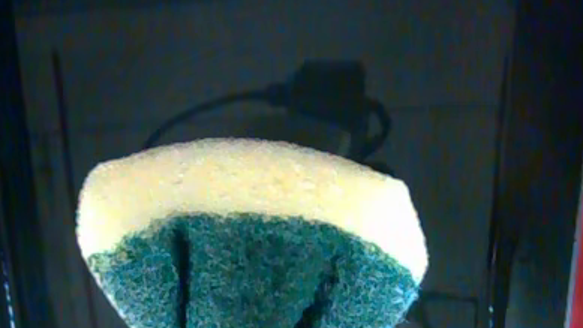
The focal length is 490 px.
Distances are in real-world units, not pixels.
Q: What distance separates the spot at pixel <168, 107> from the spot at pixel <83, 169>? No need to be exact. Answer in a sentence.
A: The actual distance between the spot at pixel <168, 107> and the spot at pixel <83, 169> is close to 4cm.
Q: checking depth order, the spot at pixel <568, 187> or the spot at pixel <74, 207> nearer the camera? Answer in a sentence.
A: Looking at the spot at pixel <568, 187> and the spot at pixel <74, 207>, what sits nearer the lens is the spot at pixel <568, 187>.
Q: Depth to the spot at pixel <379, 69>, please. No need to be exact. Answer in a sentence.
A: The range from the camera to the spot at pixel <379, 69> is 16cm.
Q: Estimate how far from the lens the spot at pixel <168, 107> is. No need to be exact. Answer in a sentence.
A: The spot at pixel <168, 107> sits 17cm from the camera.
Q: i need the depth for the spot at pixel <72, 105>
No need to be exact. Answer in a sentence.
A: The photo places the spot at pixel <72, 105> at a depth of 17cm.
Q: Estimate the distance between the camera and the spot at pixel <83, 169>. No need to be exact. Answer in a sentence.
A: Along the camera's viewing axis, the spot at pixel <83, 169> is 17cm out.
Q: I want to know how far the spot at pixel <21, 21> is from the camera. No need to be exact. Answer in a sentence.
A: The spot at pixel <21, 21> sits 17cm from the camera.
